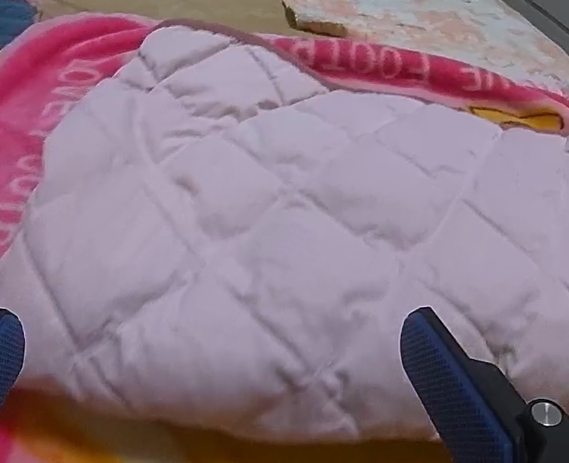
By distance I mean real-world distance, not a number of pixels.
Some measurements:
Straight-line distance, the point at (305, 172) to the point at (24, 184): 0.25 meters.
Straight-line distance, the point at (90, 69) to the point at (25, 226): 0.33 meters.
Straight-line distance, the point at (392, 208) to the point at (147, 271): 0.14 meters.
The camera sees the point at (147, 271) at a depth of 0.21 meters.
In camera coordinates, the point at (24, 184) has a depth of 0.35 meters.
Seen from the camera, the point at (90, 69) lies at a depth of 0.47 meters.
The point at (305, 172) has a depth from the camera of 0.27 meters.
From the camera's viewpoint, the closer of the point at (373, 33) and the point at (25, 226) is the point at (25, 226).
